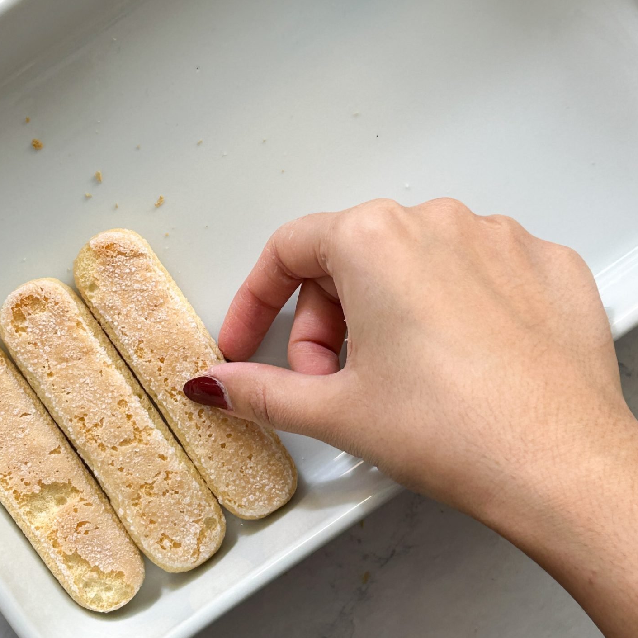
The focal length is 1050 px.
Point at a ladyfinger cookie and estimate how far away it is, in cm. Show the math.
Location: (176, 362)
Edges: (95, 237), (271, 510)
Span in the image = sqrt((271 - 95)^2 + (510 - 237)^2) = 325 px
Real span ≈ 11.3 cm
Distance from the camera = focal length * real span / span in the image = 1050 * 11.3 / 325 = 36.5 cm
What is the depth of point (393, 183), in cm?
38.6
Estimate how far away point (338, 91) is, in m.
0.387
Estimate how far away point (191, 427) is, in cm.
36.7
